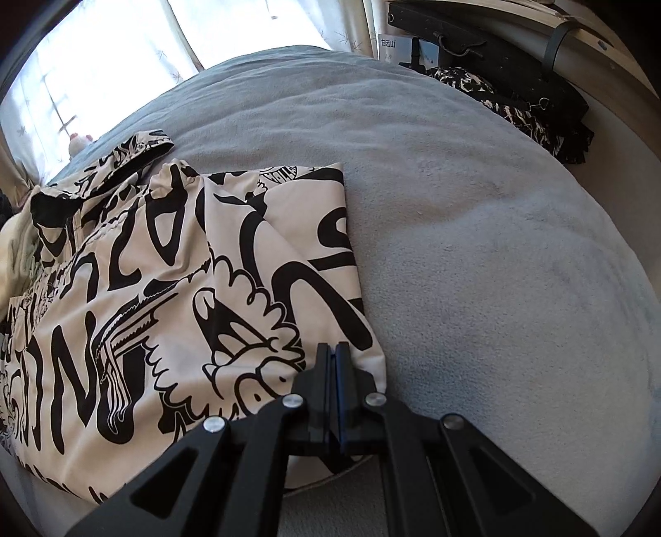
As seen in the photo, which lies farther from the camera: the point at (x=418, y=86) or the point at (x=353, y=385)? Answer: the point at (x=418, y=86)
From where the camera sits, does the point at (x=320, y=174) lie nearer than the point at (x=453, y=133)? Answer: yes
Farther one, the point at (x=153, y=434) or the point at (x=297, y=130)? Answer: the point at (x=297, y=130)
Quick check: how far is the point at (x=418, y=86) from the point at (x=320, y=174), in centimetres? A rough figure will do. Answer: 32cm
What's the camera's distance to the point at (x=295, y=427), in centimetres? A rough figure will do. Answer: 7cm
